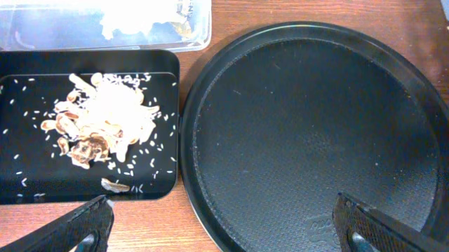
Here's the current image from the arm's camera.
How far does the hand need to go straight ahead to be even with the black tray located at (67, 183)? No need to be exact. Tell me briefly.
Looks like 6 inches.
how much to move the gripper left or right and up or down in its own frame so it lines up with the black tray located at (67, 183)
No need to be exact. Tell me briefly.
You'd move 8 inches to the left and 4 inches down.
